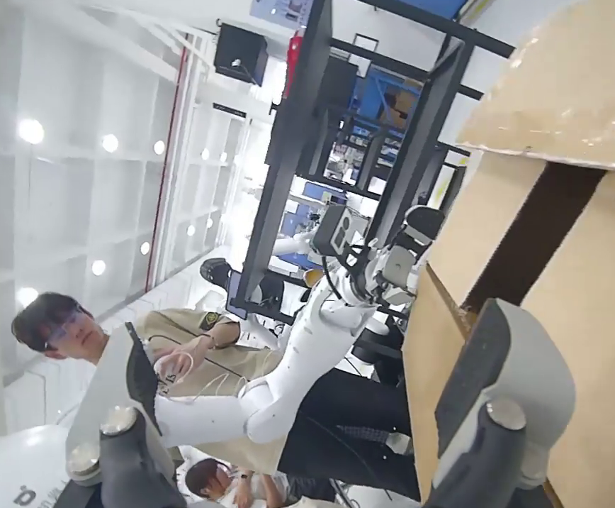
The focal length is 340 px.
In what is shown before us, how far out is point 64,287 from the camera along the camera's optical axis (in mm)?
4513

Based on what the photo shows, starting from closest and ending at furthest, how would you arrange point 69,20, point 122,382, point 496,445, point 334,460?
point 496,445 → point 122,382 → point 334,460 → point 69,20

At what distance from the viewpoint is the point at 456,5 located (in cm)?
330.7

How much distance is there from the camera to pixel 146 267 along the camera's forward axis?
19.380 ft

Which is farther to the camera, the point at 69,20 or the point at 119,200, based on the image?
the point at 119,200

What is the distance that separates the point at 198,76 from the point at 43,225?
9.742ft

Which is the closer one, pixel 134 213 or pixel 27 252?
pixel 27 252

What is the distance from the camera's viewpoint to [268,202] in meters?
0.935

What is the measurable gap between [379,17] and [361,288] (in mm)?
3793

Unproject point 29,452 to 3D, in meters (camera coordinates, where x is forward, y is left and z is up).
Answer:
(0.397, 0.346, -0.246)

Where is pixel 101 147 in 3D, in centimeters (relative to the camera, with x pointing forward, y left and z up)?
(457.5, 265.4, 130.9)

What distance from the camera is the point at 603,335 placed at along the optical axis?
0.136 metres

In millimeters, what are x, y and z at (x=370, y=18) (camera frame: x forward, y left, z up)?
(3466, -601, 2240)

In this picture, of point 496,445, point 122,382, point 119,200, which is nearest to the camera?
point 496,445

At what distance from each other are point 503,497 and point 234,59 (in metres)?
4.503

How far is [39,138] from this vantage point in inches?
148.34

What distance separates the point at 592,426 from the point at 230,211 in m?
6.481

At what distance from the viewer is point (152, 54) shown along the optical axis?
15.977ft

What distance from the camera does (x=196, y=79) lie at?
5356 millimetres

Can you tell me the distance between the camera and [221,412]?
2.218 ft

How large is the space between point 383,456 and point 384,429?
0.260ft

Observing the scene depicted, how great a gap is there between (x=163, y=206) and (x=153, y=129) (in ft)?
3.852

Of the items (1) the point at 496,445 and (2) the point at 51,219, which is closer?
(1) the point at 496,445
